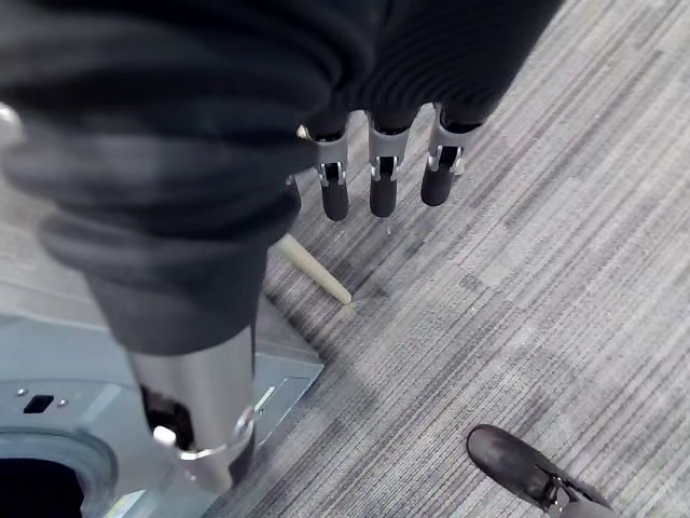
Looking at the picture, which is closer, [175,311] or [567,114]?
[175,311]

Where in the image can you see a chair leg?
[314,270]

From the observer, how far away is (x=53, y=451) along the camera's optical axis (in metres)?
0.262

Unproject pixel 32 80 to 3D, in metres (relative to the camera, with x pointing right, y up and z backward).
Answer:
(-0.037, 0.024, -0.042)

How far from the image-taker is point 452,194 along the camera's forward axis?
63.5 cm

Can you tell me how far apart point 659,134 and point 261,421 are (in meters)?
0.785

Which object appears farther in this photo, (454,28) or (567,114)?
(567,114)

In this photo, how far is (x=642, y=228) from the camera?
0.524 m

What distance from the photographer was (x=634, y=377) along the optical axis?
1.574 feet

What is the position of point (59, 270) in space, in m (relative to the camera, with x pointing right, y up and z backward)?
(-0.190, 0.004, -0.241)

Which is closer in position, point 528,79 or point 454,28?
point 454,28

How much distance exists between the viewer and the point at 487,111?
10.6 centimetres

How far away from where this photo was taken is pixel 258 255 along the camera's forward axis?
63mm

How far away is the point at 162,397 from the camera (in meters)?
0.069

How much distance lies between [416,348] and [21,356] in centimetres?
50.3

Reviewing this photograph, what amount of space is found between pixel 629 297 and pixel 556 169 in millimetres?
232

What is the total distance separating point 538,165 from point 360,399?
508 mm

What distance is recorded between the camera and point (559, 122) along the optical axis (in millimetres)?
603
